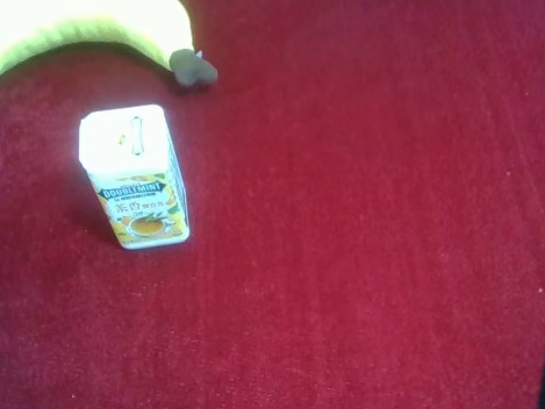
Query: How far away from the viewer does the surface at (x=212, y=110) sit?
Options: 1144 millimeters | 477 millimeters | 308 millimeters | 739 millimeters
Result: 477 millimeters
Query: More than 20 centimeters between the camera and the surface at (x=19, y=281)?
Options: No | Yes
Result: Yes
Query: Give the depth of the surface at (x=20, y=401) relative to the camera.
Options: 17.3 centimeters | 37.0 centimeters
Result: 37.0 centimeters
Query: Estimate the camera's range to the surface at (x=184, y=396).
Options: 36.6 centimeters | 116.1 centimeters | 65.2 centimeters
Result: 36.6 centimeters
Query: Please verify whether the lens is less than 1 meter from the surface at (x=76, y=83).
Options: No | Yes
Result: Yes
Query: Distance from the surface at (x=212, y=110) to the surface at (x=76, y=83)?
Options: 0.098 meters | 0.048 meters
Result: 0.098 meters
